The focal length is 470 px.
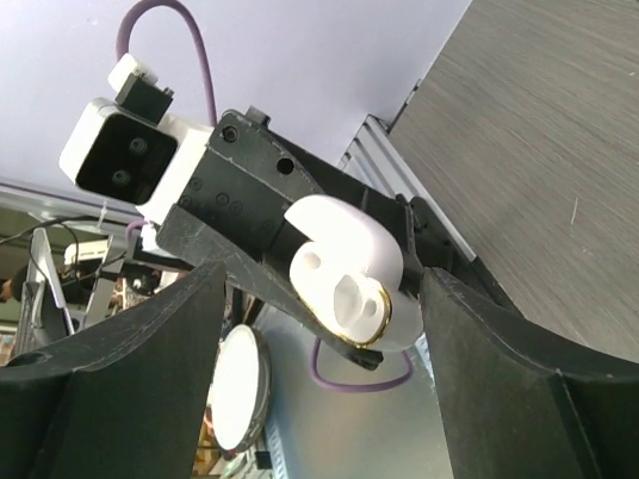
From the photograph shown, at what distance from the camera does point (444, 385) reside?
0.390ft

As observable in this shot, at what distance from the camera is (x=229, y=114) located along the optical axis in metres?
0.212

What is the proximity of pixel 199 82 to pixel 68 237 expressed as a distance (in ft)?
1.241

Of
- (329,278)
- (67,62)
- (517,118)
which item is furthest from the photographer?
(67,62)

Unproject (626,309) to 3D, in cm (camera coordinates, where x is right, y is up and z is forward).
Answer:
(23.4, -5.3, 35.0)

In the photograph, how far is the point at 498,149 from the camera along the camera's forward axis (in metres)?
0.490

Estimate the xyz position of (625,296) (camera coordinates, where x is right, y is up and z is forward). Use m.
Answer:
(0.235, -0.044, 0.353)

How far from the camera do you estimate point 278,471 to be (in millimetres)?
742

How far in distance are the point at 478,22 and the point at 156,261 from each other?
479mm

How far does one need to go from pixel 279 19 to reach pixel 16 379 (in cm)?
63.0

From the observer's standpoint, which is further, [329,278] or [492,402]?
[329,278]

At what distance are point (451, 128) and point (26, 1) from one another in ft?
1.683

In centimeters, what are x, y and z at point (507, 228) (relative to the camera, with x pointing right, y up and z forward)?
(18.7, 1.1, 46.1)

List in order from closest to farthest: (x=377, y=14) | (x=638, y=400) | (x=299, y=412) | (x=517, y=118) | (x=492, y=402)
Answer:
1. (x=638, y=400)
2. (x=492, y=402)
3. (x=517, y=118)
4. (x=377, y=14)
5. (x=299, y=412)

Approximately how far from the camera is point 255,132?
210mm

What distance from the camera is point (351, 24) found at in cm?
63.1

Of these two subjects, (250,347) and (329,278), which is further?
(250,347)

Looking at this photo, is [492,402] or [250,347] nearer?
[492,402]

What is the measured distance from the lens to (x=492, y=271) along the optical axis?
0.466 metres

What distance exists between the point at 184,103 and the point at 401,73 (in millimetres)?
323

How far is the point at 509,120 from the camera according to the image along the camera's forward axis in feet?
1.587

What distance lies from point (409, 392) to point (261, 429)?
1.178ft

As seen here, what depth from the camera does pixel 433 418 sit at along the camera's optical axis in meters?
0.493
